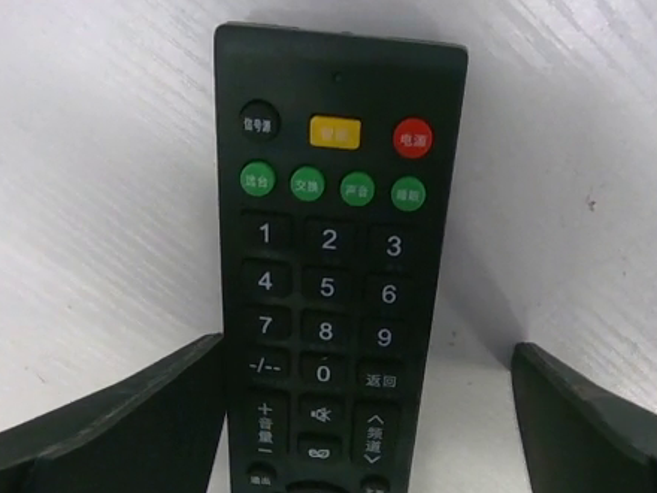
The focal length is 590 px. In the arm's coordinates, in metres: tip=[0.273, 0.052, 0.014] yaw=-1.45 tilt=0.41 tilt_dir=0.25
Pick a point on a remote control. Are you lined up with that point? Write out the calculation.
Remote control: at (330, 323)
Where the gripper would land: (369, 352)
Error right in the picture ~ -0.007 m
Error up in the picture ~ 0.016 m
Picture right, in the arm's axes = (cos(yaw), sin(yaw)) = (cos(-1.45), sin(-1.45)) = (0.121, -0.993)
Picture up, in the arm's axes = (-sin(yaw), cos(yaw)) = (0.993, 0.121)
Move = error right * picture right + error up * picture up = -0.007 * (0.121, -0.993) + 0.016 * (0.993, 0.121) = (0.015, 0.009) m
Target = tip + move = (0.273, 0.052) + (0.015, 0.009) = (0.288, 0.061) m
Distance to move = sqrt(0.015**2 + 0.009**2) = 0.017 m
Lined up (within 0.02 m)? 0.017 < 0.02, so yes
